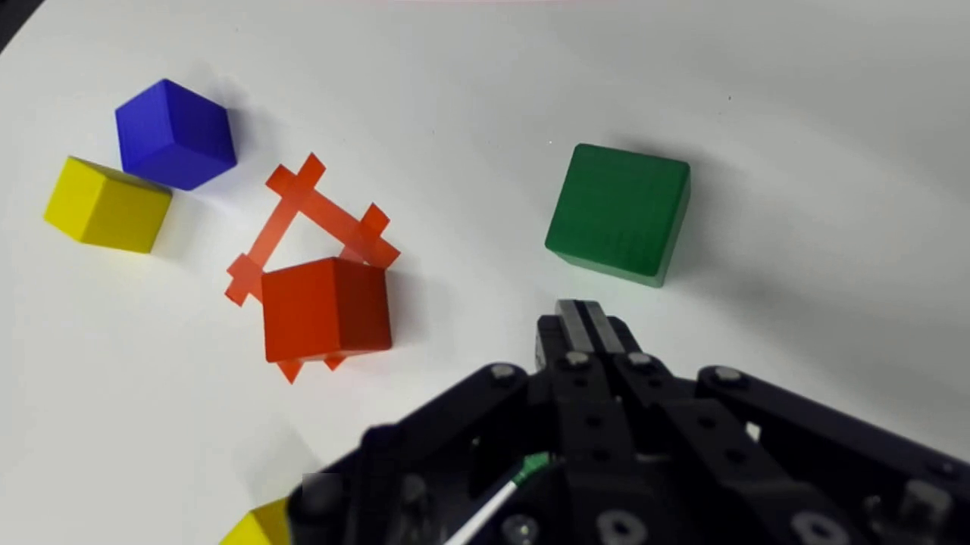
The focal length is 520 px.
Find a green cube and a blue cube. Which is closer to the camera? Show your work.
Green cube: pixel (609, 213), depth ≈ 21.9 cm
Blue cube: pixel (173, 136), depth ≈ 32.9 cm
Comparison: 21.9 < 32.9
Answer: green cube
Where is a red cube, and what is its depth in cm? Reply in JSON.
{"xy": [325, 310], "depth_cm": 26.7}
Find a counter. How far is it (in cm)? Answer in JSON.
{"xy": [455, 90], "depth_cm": 31.4}
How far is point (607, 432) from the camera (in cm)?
9.1
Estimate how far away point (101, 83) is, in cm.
44.3
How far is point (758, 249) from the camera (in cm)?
24.3
